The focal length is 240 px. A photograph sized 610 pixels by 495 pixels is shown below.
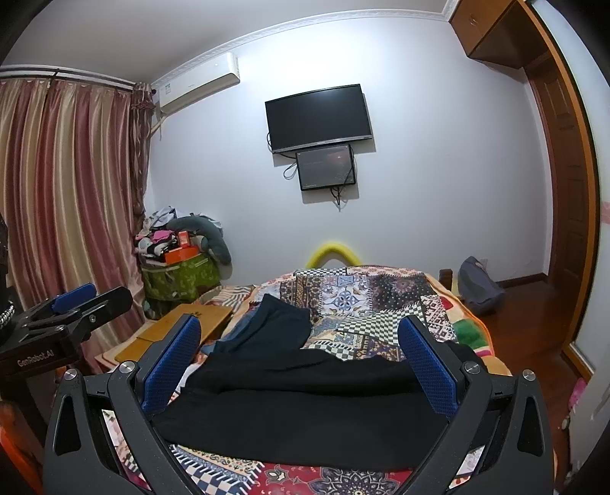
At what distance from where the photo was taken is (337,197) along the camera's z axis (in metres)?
1.65

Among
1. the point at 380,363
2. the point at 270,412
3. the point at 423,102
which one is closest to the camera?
the point at 270,412

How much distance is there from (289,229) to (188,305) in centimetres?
96.9

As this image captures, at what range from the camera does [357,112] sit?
138.8cm

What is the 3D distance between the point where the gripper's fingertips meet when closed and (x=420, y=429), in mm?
337

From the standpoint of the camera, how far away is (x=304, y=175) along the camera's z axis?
1.59 metres

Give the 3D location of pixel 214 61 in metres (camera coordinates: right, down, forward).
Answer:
(-0.719, -1.621, 1.418)

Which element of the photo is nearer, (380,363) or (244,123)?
(380,363)

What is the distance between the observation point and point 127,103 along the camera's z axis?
1464mm

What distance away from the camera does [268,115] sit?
1.52 meters

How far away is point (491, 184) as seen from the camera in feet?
4.35

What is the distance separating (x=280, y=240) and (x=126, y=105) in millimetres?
2016

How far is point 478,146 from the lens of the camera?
4.181 feet

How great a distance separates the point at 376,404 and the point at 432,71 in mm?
2083

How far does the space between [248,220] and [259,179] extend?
34.3 cm

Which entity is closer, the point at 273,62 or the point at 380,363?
the point at 380,363

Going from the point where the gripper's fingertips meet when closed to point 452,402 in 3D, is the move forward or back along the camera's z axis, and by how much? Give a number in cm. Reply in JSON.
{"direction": "back", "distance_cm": 7.1}

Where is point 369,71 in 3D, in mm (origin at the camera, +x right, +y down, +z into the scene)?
(528, -1354, 1325)

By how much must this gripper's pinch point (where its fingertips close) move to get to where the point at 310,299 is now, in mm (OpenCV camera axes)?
(45, 151, 790)

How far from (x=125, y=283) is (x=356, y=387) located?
1.91 metres

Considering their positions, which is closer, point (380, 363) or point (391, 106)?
point (380, 363)

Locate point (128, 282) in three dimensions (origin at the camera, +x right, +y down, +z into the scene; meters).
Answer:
(-1.395, 0.249, 1.560)

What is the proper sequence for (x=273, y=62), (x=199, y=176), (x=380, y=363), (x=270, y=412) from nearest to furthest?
(x=270, y=412)
(x=380, y=363)
(x=273, y=62)
(x=199, y=176)

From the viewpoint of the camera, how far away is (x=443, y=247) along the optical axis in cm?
156.3

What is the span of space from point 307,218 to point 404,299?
1116 millimetres

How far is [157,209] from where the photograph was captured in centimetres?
202.1

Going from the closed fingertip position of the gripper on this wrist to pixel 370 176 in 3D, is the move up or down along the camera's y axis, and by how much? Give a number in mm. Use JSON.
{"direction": "up", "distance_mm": 576}
